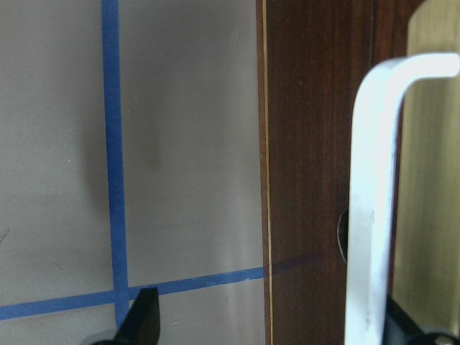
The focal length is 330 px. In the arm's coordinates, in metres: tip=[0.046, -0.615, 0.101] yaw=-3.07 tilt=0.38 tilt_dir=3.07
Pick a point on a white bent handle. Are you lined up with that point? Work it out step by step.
White bent handle: pixel (370, 216)
Going straight down, the gripper lands at: (198, 228)
Gap right in the picture ≈ 0.030 m
Gap up in the picture ≈ 0.045 m
Picture right, in the arm's axes = (cos(yaw), sin(yaw)) = (cos(-3.07), sin(-3.07)) = (-0.997, -0.072)
Picture up, in the arm's axes = (-sin(yaw), cos(yaw)) = (0.072, -0.997)
Move = gap right × picture right + gap up × picture up = 0.030 × (-0.997, -0.072) + 0.045 × (0.072, -0.997) = (-0.027, -0.047) m
Goal = tip + move = (0.046, -0.615) + (-0.027, -0.047) = (0.019, -0.662) m
Length of the move = √((-0.027)² + (-0.047)²) = 0.054 m
Lined up (within 0.02 m)? 0.054 ≥ 0.02, so no
